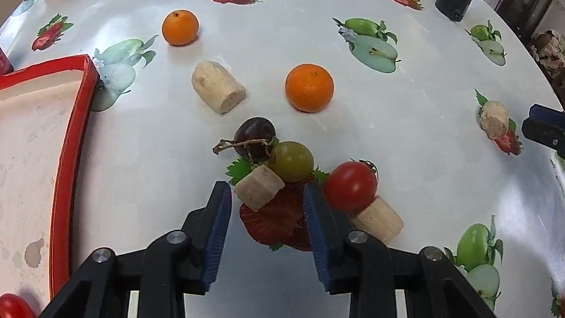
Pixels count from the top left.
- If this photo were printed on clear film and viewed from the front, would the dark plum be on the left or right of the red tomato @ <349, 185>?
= left
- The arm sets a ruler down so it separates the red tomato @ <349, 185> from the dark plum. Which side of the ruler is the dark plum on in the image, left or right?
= left
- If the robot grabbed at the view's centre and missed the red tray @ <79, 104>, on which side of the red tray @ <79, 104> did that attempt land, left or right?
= right
